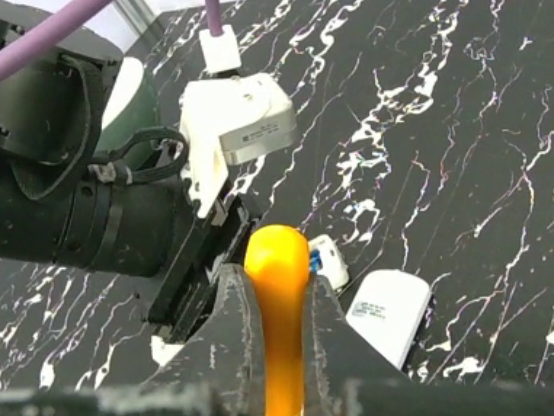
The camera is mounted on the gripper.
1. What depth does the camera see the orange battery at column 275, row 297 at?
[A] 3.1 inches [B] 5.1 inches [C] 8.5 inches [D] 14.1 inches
B
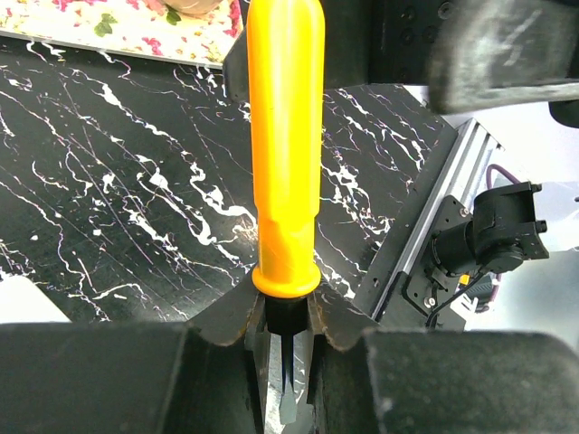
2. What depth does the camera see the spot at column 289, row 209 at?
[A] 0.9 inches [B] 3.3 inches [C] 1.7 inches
B
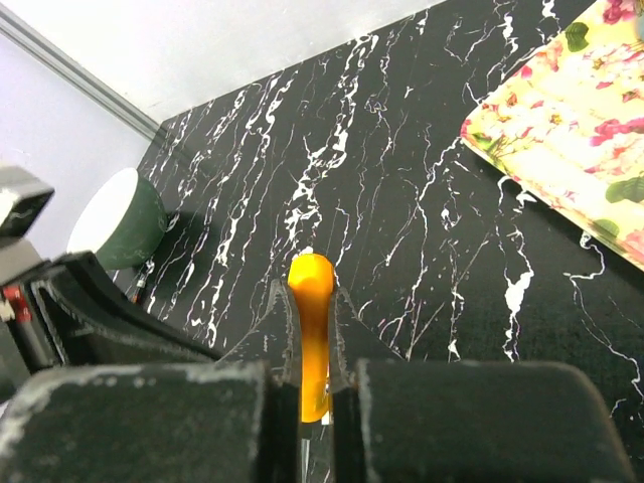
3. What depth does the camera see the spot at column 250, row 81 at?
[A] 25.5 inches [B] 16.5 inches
A
